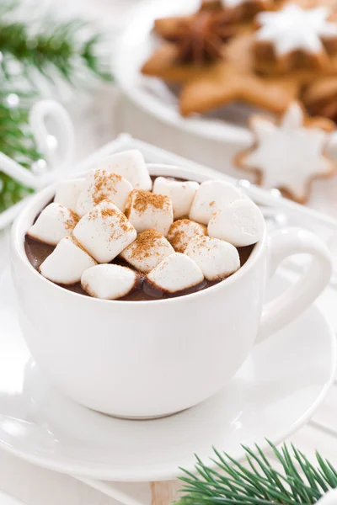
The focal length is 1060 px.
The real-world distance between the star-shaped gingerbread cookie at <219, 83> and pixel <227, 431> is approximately 268 mm.
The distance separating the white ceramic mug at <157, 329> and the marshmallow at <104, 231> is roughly 36 mm.
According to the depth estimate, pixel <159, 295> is 332 mm from the camera.
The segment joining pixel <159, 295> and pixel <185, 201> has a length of 48 mm.
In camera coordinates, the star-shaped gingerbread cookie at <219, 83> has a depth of 574 mm.
